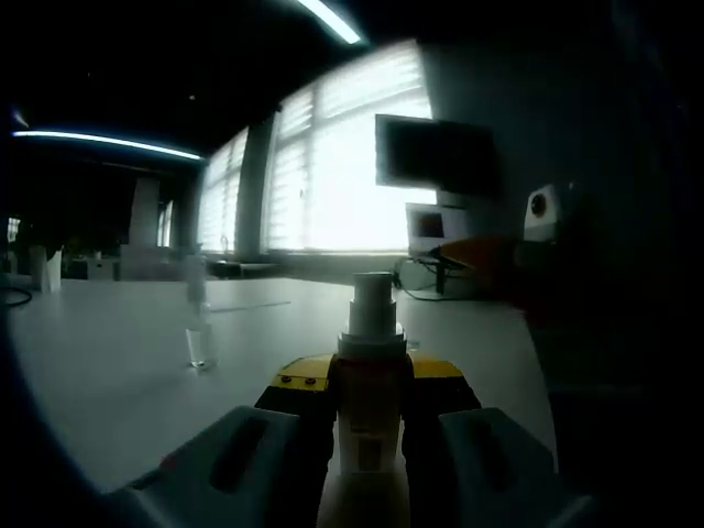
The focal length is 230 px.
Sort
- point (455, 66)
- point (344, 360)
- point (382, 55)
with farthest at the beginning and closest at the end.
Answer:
point (382, 55), point (455, 66), point (344, 360)

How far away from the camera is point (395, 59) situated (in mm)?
1467

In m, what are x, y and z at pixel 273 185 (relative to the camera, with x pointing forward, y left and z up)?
(2.223, 0.853, 0.711)

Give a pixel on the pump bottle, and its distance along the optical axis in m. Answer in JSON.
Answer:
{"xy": [369, 363], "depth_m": 0.084}

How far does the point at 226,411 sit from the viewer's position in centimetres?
13.0

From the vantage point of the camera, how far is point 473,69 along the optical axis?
0.993 metres

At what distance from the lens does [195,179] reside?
145.44 inches

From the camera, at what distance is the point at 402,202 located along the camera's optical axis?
1.429m

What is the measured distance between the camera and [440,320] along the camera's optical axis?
1.403 feet

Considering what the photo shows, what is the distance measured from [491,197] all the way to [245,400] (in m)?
1.163

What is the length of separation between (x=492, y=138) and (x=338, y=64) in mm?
1872

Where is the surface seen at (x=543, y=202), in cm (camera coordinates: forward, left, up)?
(18.8, -20.2, 5.6)

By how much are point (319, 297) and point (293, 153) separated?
1.836 meters

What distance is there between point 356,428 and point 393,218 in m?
1.432

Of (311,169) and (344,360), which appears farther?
(311,169)

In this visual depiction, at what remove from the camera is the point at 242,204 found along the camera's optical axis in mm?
2521

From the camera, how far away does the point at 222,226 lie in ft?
9.293

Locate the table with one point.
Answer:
[110,374]

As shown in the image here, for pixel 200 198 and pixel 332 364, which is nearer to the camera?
pixel 332 364
